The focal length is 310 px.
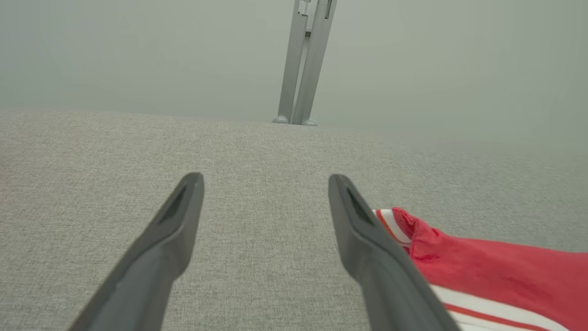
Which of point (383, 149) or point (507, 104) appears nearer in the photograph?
point (383, 149)

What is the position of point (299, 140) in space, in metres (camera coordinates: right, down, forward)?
(0.006, -0.031, 0.393)

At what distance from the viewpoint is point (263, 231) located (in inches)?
9.69

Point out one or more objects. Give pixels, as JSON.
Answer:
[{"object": "garment", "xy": [537, 279]}]

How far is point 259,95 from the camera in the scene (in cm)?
71.6

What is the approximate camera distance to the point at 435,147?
45.1cm

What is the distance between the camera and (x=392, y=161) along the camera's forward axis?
38.1cm

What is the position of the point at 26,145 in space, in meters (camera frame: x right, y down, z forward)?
(-0.277, -0.021, 0.288)

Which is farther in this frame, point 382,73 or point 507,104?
point 507,104

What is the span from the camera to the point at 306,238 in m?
0.248

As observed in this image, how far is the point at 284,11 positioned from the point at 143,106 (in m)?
0.375

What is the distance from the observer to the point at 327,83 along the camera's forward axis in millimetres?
718

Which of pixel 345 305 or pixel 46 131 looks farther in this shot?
pixel 46 131

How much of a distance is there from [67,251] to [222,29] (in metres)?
0.548

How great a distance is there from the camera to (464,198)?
33.9 cm

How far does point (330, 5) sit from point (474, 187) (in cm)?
45.1

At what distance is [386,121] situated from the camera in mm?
796

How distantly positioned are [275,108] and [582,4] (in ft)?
2.281
